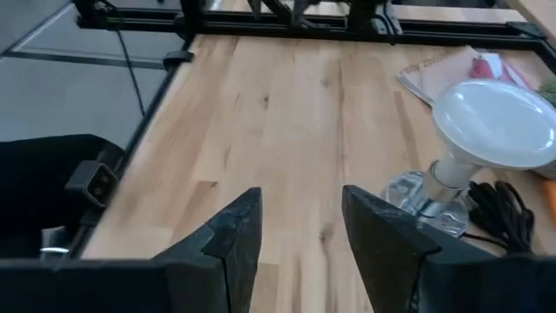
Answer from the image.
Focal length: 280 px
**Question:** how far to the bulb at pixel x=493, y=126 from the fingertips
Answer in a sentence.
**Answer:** The bulb at pixel x=493, y=126 is 19.6 centimetres away.

